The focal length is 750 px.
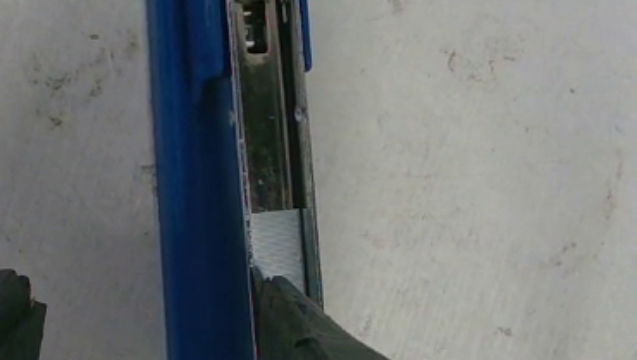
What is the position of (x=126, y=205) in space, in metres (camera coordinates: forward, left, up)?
(0.168, 0.044, -0.006)

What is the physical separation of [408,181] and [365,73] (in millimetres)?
30

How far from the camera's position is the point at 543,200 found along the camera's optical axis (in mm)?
215

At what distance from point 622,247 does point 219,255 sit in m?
0.122

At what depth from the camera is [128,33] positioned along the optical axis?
16.9 centimetres

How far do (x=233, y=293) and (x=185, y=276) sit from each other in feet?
0.037

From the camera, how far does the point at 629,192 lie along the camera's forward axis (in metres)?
0.226

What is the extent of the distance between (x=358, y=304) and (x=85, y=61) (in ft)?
0.296

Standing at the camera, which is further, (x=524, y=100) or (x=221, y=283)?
(x=524, y=100)

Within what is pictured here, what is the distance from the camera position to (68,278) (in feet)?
0.534

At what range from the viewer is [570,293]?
0.717 feet

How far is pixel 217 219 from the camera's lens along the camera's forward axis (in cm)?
16.0

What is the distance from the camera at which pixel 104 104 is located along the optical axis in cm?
16.6

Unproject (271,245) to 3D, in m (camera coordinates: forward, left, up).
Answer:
(0.158, 0.010, -0.014)

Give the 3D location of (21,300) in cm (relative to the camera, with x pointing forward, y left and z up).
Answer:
(12.2, 5.1, -2.1)

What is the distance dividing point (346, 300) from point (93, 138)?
7.5 cm

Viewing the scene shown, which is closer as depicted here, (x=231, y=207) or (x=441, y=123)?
(x=231, y=207)

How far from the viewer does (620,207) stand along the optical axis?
0.225 meters

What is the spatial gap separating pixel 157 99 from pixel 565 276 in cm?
12.3

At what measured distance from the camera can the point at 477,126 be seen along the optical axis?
0.207m
